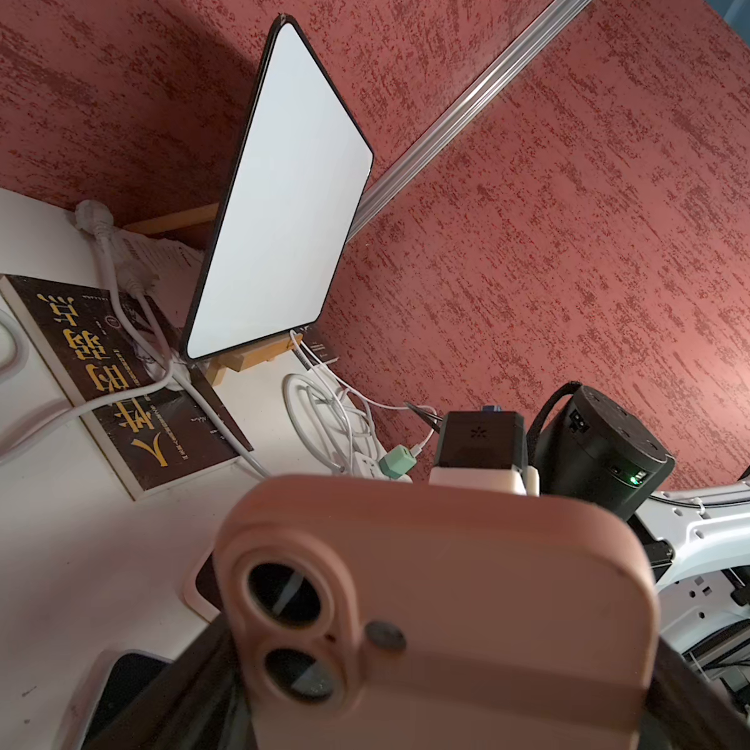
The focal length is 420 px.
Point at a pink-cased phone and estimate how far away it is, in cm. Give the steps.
Pixel: (387, 623)
Edges: (226, 613), (657, 613)
Apparent size = 657 − 226 = 431 px
Physical size ≈ 6.6 cm
Distance = focal length × physical size / apparent size = 420 × 6.6 / 431 = 6.4 cm
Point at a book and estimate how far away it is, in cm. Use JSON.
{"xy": [157, 439], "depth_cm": 36.7}
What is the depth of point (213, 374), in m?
0.487
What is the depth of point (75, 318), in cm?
37.4
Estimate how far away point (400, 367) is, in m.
0.872
